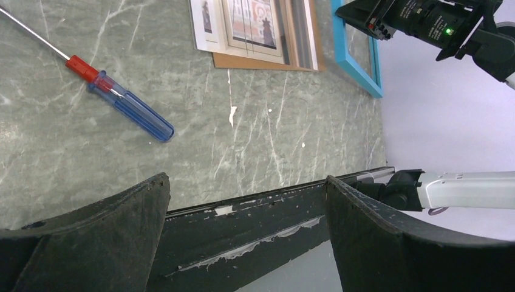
The left/right displacement of the screwdriver relative to the tool tip is 14.6 cm to the left.
The forward offset of the screwdriver from the gripper's fingertips along the tool axis is 12.6 cm.
